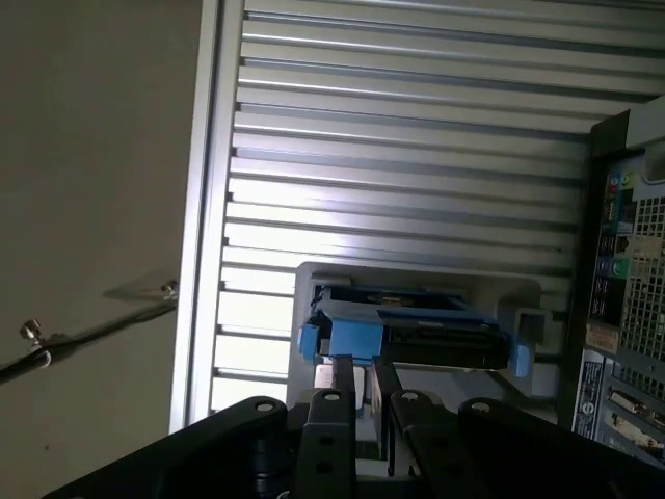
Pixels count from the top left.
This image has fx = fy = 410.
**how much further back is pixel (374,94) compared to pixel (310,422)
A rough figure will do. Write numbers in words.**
Twenty-six centimetres.

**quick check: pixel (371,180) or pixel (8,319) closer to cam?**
Pixel (371,180).

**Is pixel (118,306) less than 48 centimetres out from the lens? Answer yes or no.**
No.

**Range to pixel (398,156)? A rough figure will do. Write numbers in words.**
Thirty-six centimetres.

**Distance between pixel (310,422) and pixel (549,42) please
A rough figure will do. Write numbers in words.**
Thirty-nine centimetres.

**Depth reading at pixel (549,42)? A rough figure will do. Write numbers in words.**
Thirty-six centimetres.

